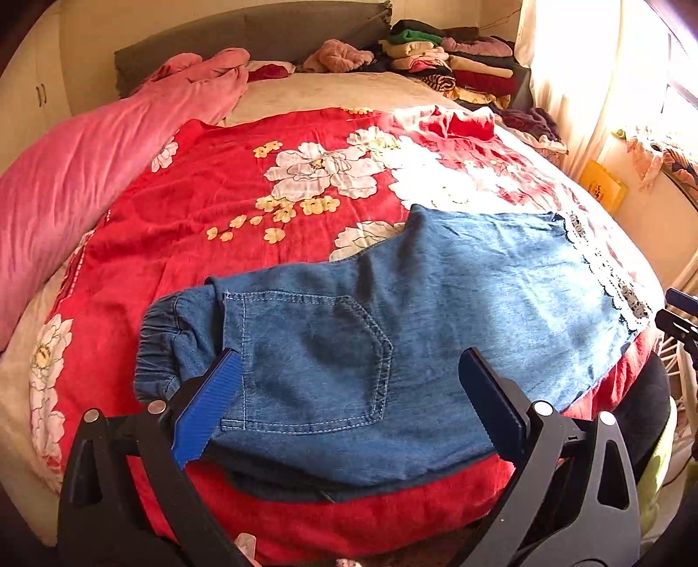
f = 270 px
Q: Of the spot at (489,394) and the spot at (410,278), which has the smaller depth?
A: Between the spot at (489,394) and the spot at (410,278), the one that comes first in depth is the spot at (489,394).
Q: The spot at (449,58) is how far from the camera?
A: The depth of the spot at (449,58) is 1222 mm.
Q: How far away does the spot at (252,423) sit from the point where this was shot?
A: In camera coordinates, the spot at (252,423) has a depth of 131 mm.
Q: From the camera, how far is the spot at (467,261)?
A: The distance from the camera to the spot at (467,261) comes out to 238 mm.
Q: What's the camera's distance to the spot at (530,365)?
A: Looking through the camera, the spot at (530,365) is about 175 mm away.
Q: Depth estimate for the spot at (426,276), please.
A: The range from the camera to the spot at (426,276) is 219 mm.
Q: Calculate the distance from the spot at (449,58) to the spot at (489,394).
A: Going straight from the spot at (449,58) to the spot at (489,394) covers 1973 mm.
